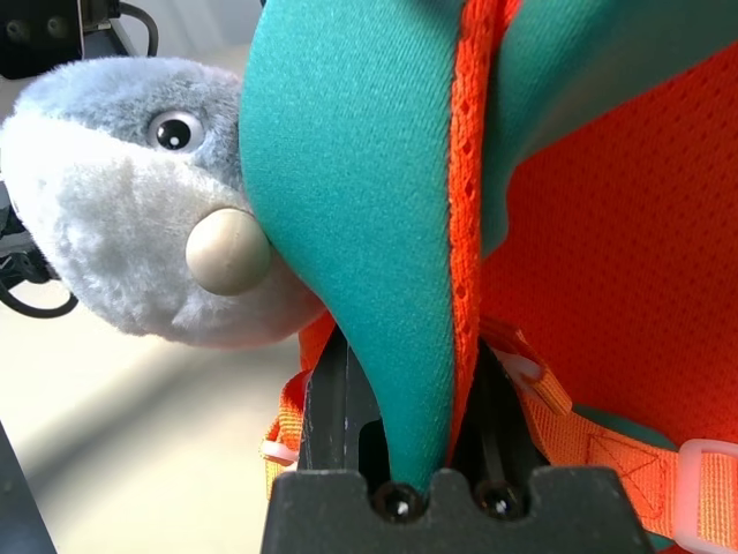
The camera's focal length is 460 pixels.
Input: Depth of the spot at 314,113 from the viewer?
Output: The depth is 75mm.
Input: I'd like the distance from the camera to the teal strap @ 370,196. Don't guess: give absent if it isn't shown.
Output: 71mm.
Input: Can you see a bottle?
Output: no
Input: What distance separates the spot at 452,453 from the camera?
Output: About 79mm from the camera.
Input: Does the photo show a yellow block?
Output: no
